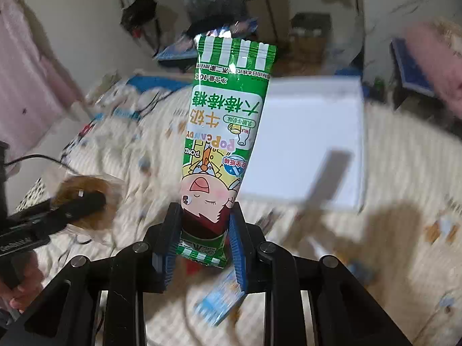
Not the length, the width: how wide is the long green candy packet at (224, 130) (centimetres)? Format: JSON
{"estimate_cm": 3.1}
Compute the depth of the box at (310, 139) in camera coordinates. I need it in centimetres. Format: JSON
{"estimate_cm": 25.8}
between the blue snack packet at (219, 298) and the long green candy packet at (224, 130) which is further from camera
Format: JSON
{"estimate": "blue snack packet"}
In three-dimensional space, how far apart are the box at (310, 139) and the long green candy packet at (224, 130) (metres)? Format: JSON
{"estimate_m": 0.216}
